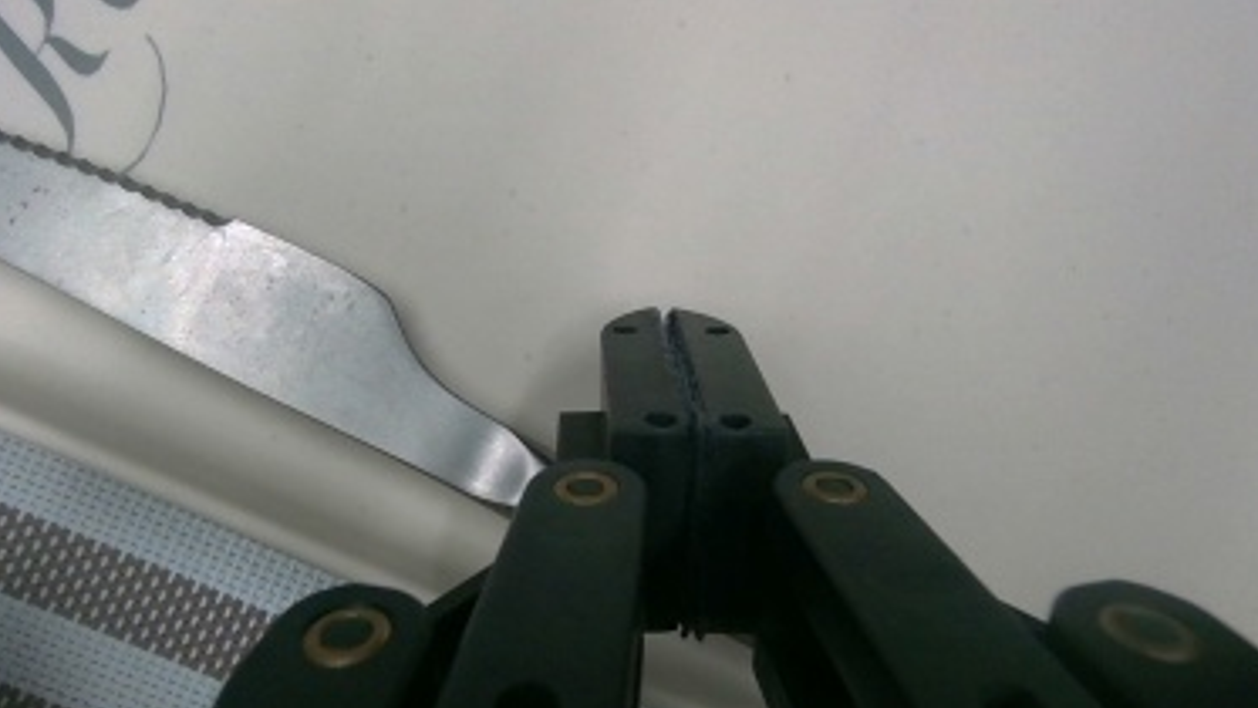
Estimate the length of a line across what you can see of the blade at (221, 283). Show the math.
Real size ≈ 2.0 cm
Opposite edges: (185, 355), (249, 228)
Size in the image = sqrt((249 - 185)^2 + (355 - 228)^2) = 142 px
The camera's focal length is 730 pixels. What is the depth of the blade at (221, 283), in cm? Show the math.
Distance from the camera = focal length * real size / size in the image = 730 * 2.0 / 142 = 10.3 cm
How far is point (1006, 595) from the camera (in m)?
0.113
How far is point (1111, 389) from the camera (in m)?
0.117
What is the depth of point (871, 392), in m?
0.113
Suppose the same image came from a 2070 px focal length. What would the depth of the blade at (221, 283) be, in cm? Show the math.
Distance from the camera = focal length * real size / size in the image = 2070 * 2.0 / 142 = 29.2 cm
